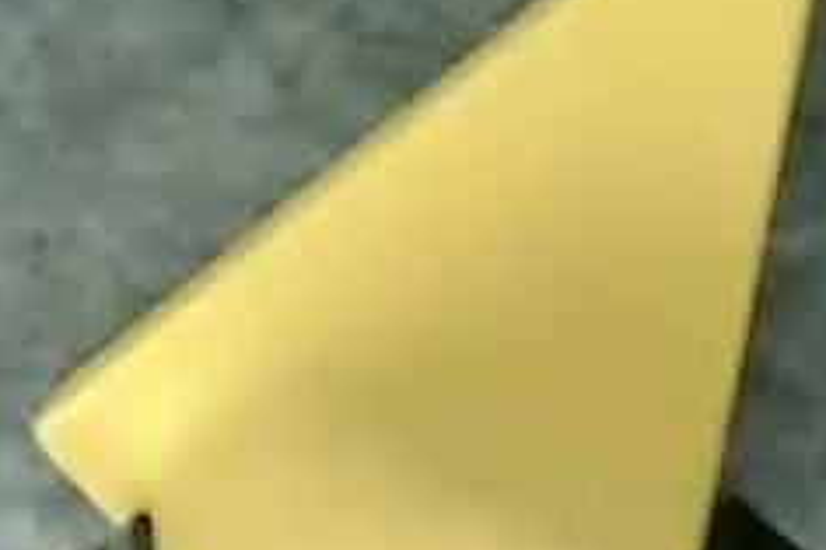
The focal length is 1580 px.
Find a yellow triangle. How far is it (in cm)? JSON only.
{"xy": [418, 436], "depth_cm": 10.9}
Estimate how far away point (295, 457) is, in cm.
11.0
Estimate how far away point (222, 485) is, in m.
0.112
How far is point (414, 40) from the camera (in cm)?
10.6
